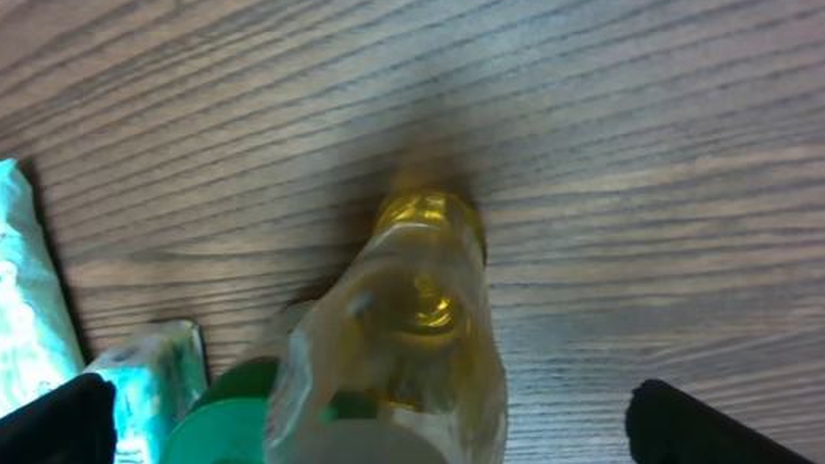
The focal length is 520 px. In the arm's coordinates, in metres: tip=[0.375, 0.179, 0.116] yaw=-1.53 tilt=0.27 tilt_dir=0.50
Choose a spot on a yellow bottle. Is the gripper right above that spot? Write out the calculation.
Yellow bottle: pixel (391, 342)
Going straight down, the gripper lands at: (422, 245)
Gap right in the image ≈ 0.002 m
Gap up in the image ≈ 0.013 m (measured parallel to the ground, though from here the point appears below the landing spot)
Image right, in the arm's axes = (cos(yaw), sin(yaw)) = (cos(-1.53), sin(-1.53)) = (0.041, -0.999)
Image up, in the arm's axes = (-sin(yaw), cos(yaw)) = (0.999, 0.041)
Move = gap right * image right + gap up * image up = 0.002 * (0.041, -0.999) + 0.013 * (0.999, 0.041) = (0.013, -0.001) m
Goal = tip + move = (0.375, 0.179) + (0.013, -0.001) = (0.388, 0.178) m
Length of the move = sqrt(0.013^2 + (-0.001)^2) = 0.013 m
Lined up (within 0.02 m)? 0.013 < 0.02, so yes
